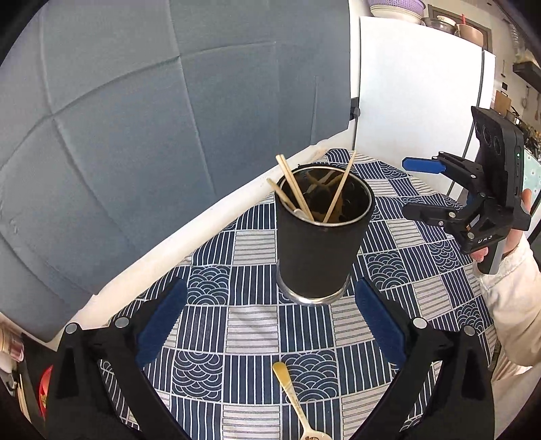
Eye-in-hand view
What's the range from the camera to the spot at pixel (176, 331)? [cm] 25.9
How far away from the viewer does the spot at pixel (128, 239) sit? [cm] 31.2
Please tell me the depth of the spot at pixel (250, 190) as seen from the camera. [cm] 47.5
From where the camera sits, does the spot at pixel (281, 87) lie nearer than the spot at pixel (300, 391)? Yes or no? no
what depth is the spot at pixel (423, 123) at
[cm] 53.3
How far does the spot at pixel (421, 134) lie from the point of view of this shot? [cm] 56.2
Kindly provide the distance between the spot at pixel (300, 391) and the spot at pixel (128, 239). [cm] 36.5
